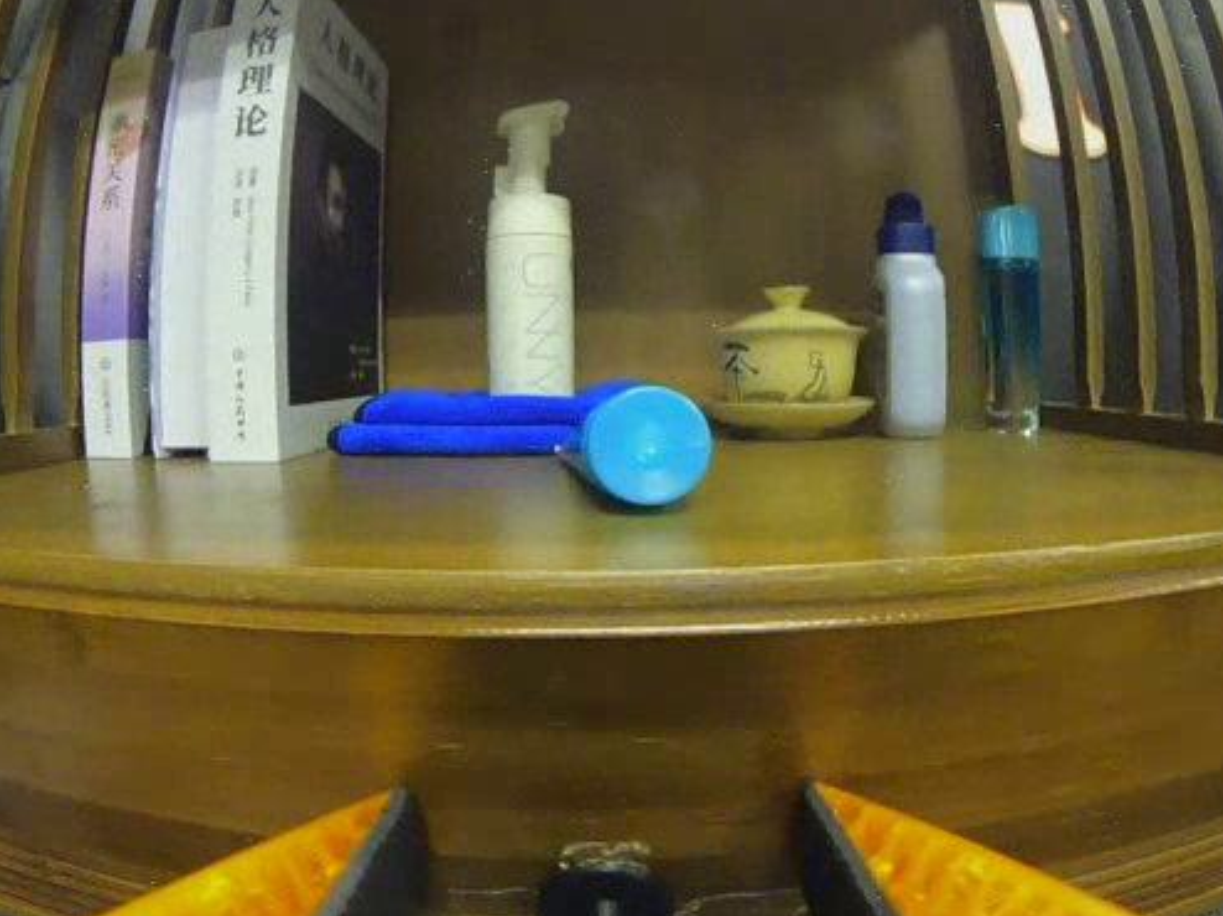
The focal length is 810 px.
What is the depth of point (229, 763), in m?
0.145
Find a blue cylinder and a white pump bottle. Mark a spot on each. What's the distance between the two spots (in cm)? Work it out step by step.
Blue cylinder: pixel (644, 444), depth ~ 21.3 cm
White pump bottle: pixel (528, 261), depth ~ 38.7 cm
Difference across the image ~ 12.0 cm
Depth difference = 38.7 - 21.3 = 17.4 cm
Straight-line distance = sqrt(difference across the image**2 + depth difference**2) = sqrt(12.0**2 + 17.4**2) = 21.1 cm
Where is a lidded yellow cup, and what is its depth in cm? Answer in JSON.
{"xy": [790, 360], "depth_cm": 38.0}
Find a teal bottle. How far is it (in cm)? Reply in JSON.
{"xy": [1011, 315], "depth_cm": 40.9}
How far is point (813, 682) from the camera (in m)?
0.143
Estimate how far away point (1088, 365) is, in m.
0.392
